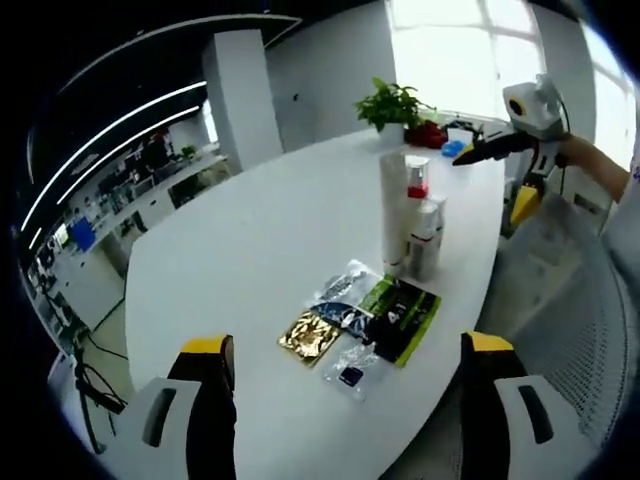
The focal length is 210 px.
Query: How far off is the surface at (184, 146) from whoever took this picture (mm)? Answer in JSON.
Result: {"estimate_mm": 3429}
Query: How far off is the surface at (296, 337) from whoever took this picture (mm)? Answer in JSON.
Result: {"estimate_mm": 257}
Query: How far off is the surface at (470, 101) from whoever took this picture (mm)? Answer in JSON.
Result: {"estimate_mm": 1464}
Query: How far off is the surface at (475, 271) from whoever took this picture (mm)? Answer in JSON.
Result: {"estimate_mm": 294}
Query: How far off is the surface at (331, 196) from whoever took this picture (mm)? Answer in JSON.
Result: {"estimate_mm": 577}
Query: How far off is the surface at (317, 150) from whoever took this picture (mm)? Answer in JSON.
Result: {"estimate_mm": 1117}
